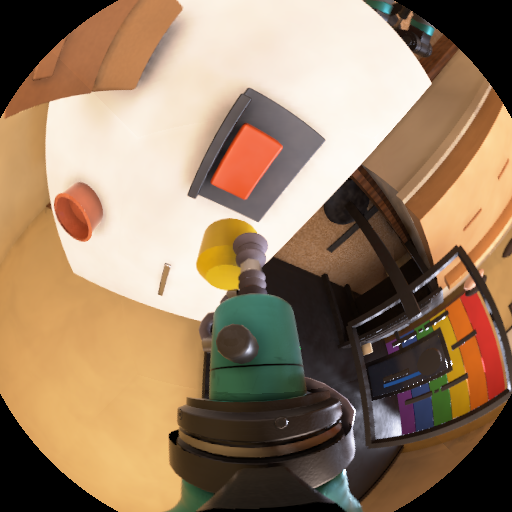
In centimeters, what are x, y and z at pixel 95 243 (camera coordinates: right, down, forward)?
(-43.6, -3.4, 33.4)

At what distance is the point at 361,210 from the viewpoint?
3.502 feet

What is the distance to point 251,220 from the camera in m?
0.321

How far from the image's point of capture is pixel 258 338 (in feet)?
0.188

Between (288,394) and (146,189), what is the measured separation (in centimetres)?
33.8

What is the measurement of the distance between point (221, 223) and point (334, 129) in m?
0.224

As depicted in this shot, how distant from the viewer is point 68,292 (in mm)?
652

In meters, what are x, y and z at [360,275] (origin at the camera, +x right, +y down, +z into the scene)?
(1.165, 0.217, 1.706)

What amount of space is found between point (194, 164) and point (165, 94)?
0.126 metres

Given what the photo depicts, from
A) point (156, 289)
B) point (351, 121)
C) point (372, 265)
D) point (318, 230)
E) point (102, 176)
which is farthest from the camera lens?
point (372, 265)

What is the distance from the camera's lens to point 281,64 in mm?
127

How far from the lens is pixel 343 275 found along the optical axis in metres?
1.681

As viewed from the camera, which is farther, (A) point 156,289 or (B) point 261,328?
(A) point 156,289

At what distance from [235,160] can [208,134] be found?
7.6 cm

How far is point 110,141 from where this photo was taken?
17.5 cm

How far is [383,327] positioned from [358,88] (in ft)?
4.210

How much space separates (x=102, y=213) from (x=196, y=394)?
1.088 metres

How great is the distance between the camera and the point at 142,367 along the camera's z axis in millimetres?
732

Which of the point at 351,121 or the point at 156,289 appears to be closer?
the point at 351,121

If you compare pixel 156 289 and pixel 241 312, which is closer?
pixel 241 312

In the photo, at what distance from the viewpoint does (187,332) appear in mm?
1048

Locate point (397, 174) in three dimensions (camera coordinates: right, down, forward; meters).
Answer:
(0.535, -0.308, 0.458)

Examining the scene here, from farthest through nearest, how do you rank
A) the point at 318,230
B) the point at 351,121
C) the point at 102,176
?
the point at 318,230
the point at 102,176
the point at 351,121
